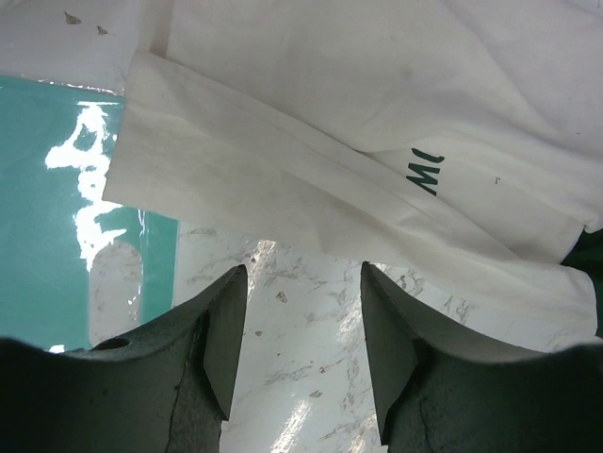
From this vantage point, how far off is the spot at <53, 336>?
Roughly 0.234 meters from the viewpoint.

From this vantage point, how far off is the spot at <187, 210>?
0.229 meters or so.

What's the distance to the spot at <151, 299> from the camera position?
The spot at <151, 299> sits about 0.245 meters away.

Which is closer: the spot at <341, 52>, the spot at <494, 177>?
The spot at <341, 52>.

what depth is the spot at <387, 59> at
About 0.238 meters from the camera.

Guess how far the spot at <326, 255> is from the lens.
0.273 meters, roughly.

